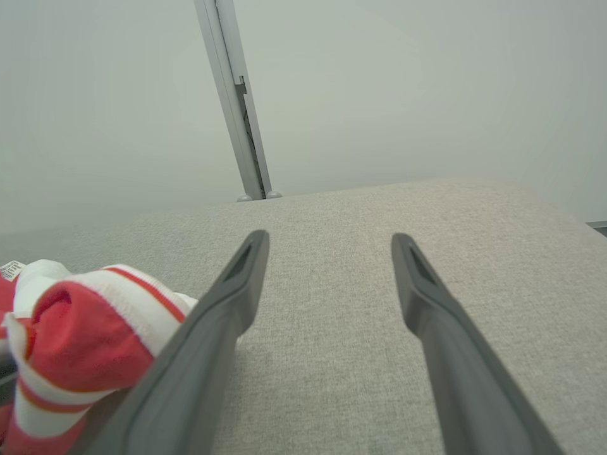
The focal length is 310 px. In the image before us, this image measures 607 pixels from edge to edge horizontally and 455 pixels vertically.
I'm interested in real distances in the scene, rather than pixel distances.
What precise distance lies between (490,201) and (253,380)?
0.33 metres

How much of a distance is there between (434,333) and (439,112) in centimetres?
66.9

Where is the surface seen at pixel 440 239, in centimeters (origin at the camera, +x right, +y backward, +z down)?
(13.7, -29.8, 1.1)

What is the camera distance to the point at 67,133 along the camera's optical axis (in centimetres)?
68.8

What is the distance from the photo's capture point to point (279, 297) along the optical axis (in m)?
0.26

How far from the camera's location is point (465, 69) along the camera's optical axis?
1.906 feet

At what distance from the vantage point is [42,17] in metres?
0.58

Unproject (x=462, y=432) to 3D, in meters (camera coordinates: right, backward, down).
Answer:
(0.030, -0.055, 0.039)

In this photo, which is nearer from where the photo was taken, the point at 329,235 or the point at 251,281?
the point at 251,281

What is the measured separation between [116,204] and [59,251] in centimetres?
41.7

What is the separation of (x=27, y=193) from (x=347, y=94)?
77.6 centimetres

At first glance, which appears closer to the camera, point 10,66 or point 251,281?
point 251,281

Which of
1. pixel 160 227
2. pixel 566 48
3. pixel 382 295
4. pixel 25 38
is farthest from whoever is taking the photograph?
pixel 25 38

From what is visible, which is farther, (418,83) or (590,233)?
(418,83)

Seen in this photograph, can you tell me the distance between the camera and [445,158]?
0.68 meters

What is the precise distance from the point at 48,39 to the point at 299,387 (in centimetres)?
76.9

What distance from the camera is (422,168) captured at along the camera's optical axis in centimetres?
69.4

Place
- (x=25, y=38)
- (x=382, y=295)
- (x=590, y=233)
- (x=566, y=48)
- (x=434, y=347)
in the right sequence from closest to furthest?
(x=434, y=347) → (x=382, y=295) → (x=590, y=233) → (x=566, y=48) → (x=25, y=38)

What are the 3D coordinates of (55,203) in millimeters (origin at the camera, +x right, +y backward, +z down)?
(-590, -779, -57)

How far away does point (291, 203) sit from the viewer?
422 millimetres

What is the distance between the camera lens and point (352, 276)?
0.881ft

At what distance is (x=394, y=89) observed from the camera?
0.61 metres

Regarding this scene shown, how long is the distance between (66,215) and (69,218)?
0.41 inches
